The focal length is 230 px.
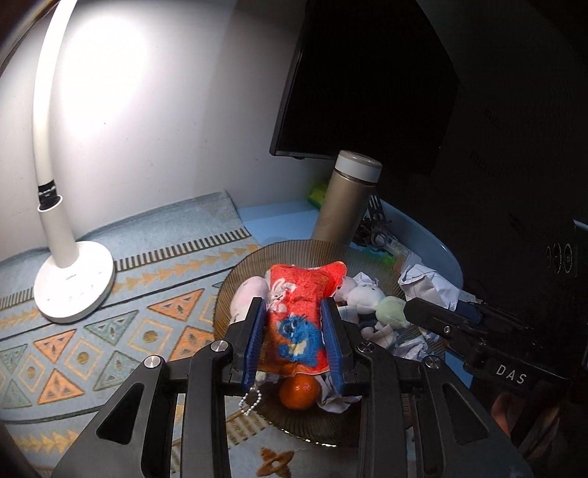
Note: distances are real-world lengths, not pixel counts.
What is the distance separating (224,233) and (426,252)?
47.0 centimetres

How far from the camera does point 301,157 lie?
1.266 feet

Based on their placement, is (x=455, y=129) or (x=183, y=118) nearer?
(x=183, y=118)

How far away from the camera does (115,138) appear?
242mm

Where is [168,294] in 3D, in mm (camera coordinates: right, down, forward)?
(-168, 67, 270)

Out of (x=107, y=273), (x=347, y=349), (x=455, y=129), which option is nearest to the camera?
(x=347, y=349)

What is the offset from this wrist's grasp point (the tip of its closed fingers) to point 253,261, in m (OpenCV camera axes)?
(-0.046, -0.015, 0.137)

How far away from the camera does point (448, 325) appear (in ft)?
0.37

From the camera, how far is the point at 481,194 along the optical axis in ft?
2.38

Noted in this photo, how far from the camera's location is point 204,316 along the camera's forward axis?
0.26m

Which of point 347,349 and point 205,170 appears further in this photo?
point 205,170

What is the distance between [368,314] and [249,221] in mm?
321

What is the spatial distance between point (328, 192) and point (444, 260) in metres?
0.36

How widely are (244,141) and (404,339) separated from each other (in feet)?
1.40

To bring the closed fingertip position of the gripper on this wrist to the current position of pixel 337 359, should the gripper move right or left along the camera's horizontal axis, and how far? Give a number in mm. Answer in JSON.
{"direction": "right", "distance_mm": 17}

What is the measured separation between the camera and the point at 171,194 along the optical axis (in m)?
0.37

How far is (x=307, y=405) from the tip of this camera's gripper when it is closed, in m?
0.11

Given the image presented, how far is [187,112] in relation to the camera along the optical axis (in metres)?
0.30

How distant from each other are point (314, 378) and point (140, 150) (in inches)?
15.69

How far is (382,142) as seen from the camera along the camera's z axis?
485 mm

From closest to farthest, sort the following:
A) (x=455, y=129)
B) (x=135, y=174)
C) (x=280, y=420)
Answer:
(x=280, y=420)
(x=135, y=174)
(x=455, y=129)

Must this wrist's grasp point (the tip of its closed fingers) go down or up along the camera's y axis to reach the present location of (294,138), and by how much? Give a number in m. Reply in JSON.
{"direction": "up", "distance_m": 0.211}

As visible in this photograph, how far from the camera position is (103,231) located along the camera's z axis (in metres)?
0.30

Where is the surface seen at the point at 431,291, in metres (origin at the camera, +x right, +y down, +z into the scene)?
(0.108, 0.036, 0.148)

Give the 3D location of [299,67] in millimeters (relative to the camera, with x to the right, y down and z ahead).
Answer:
(11, -268, 262)

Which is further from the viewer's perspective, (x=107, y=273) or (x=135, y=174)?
(x=135, y=174)

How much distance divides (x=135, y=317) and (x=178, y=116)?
0.31 metres
